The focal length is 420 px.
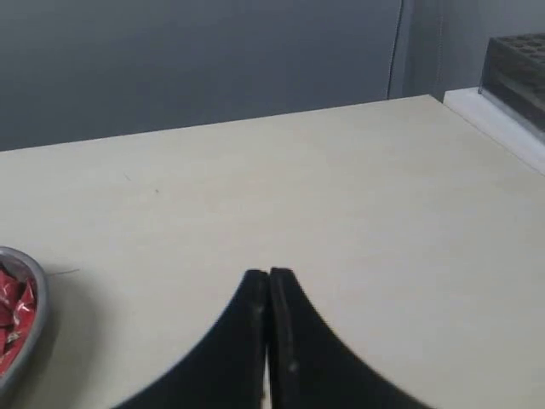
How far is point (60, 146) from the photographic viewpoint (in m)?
0.636

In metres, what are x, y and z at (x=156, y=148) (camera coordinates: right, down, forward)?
(-0.166, -0.055, 0.607)

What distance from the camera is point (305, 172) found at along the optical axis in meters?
0.523

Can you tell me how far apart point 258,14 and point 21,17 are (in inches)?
14.77

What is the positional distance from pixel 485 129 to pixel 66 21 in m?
0.654

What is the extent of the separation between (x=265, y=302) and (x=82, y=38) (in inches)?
28.49

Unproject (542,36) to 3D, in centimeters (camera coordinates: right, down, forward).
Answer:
(39.6, -22.0, 61.9)

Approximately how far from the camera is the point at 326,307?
1.140ft

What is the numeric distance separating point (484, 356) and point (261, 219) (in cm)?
23.7

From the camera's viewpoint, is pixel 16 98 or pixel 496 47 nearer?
pixel 496 47

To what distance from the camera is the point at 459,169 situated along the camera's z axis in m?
0.503

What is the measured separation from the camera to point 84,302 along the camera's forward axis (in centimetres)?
37.1

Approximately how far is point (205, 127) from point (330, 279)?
0.366 meters

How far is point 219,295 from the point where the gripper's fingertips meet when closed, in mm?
259

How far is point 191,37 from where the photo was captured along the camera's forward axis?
72.3cm

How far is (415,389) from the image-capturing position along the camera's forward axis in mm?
285

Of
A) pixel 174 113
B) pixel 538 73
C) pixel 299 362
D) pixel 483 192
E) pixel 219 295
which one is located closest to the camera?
pixel 299 362

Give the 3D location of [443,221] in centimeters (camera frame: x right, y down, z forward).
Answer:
(17.4, 3.5, 42.7)

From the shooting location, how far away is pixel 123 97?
2.460 feet

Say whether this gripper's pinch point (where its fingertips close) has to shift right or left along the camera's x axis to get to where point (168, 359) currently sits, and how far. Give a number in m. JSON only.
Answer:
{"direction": "left", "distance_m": 0.077}

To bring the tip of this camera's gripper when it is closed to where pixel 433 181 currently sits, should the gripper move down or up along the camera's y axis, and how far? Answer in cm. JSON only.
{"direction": "up", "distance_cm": 3.9}

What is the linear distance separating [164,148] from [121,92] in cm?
21.1

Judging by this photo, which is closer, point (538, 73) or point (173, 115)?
point (538, 73)

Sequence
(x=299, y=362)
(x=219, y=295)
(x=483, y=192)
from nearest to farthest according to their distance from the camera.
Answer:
(x=299, y=362) < (x=219, y=295) < (x=483, y=192)

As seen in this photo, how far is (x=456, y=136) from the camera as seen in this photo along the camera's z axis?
0.570m

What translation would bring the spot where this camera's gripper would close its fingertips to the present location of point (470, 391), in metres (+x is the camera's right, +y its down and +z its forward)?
(0.133, 0.104, 0.161)

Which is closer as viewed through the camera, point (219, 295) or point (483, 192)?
point (219, 295)
